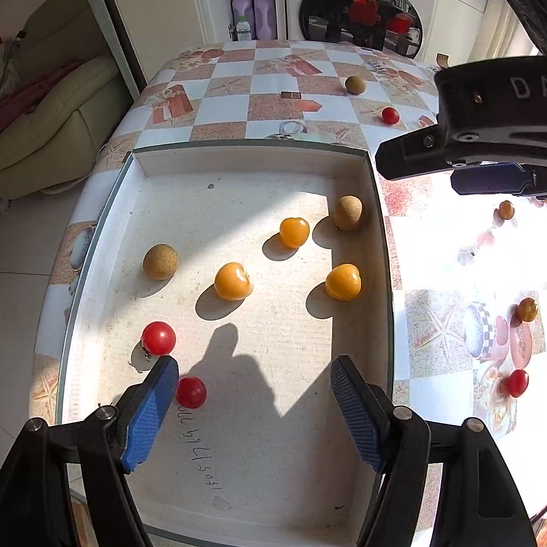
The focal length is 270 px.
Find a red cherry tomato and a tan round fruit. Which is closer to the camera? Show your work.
Red cherry tomato: pixel (190, 393), depth ≈ 14.7 cm
Tan round fruit: pixel (161, 261), depth ≈ 17.4 cm
Depths: 14.7 < 17.4
Closer: red cherry tomato
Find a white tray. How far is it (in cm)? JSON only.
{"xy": [293, 486], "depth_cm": 13.8}
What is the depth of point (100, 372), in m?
0.174
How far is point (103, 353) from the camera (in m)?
0.178
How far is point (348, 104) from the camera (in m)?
0.259
